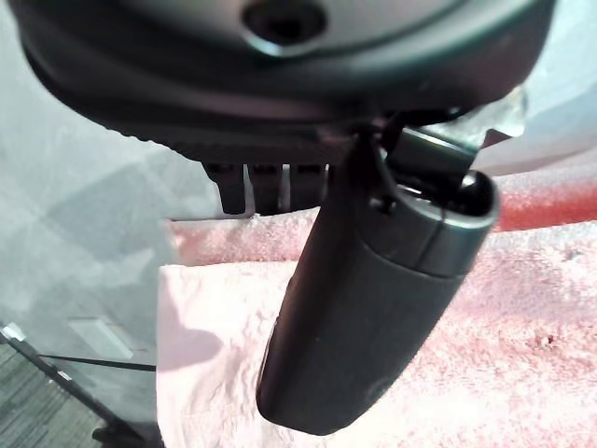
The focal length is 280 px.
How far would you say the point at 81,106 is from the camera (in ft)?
0.179

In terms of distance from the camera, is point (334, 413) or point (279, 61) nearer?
point (279, 61)

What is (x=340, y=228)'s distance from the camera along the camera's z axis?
0.199 ft

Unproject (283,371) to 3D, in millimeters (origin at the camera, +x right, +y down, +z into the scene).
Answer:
(-4, 40, 81)

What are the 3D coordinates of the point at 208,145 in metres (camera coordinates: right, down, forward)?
(-0.022, -0.022, 0.069)

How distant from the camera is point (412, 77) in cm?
4.4

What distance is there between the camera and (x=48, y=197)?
0.251 metres

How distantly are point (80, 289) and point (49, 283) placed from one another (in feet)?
0.192

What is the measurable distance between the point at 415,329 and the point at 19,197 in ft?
1.195

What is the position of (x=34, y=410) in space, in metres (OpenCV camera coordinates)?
(-0.594, 0.399, 0.618)

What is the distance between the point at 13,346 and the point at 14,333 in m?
0.075

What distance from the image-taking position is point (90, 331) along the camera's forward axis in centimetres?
40.8

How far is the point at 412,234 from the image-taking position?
5.0 centimetres

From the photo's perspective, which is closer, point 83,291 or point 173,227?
point 173,227

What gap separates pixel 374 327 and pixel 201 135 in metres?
0.057

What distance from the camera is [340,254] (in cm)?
6.1

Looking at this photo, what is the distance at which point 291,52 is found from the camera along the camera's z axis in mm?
43

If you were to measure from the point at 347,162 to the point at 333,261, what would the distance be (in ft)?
0.073

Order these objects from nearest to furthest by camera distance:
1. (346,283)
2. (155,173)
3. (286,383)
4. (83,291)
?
1. (346,283)
2. (286,383)
3. (155,173)
4. (83,291)

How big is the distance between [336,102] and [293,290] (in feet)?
0.165

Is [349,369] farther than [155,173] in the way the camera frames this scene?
No

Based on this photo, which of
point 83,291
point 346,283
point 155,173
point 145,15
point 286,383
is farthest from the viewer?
point 83,291

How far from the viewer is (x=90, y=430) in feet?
2.301
